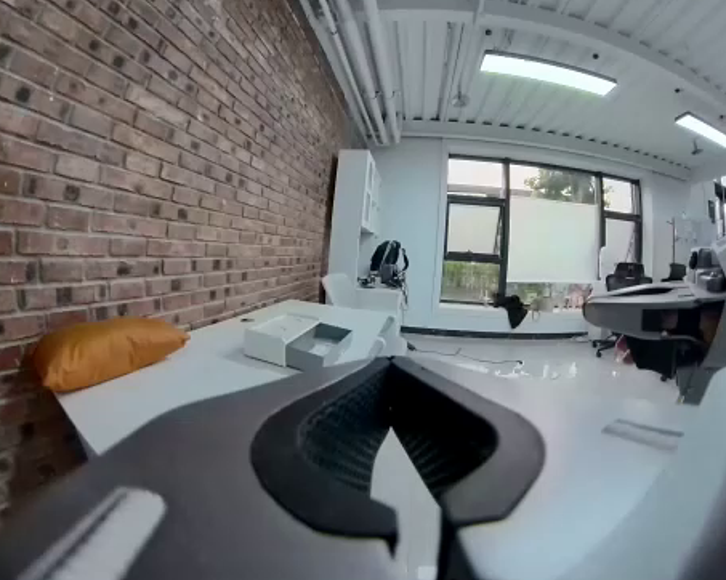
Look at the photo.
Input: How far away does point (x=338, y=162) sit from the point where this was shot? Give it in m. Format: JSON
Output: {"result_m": 1.83}
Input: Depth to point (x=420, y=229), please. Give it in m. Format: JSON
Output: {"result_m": 2.98}
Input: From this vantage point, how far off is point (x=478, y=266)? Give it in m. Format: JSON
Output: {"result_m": 3.17}
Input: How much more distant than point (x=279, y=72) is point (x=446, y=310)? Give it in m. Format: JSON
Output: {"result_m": 2.17}
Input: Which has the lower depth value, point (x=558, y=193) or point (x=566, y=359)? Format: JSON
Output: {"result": "point (x=566, y=359)"}
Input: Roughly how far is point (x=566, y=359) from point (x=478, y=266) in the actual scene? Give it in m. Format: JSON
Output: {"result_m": 1.65}
